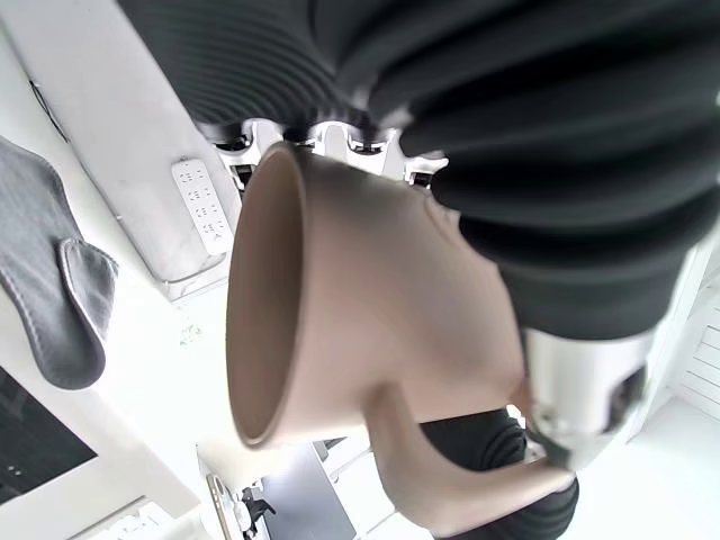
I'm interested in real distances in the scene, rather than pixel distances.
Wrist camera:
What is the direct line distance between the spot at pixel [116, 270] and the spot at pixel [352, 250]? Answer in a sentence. distance from the spot at pixel [116, 270] to the spot at pixel [352, 250] is roughly 49.3 cm
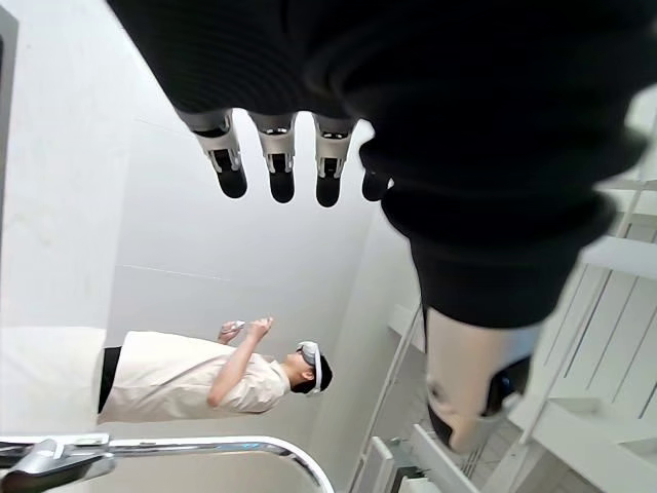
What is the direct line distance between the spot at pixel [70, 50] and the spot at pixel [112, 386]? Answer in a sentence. distance from the spot at pixel [70, 50] to the spot at pixel [112, 386] is roughly 104.7 cm
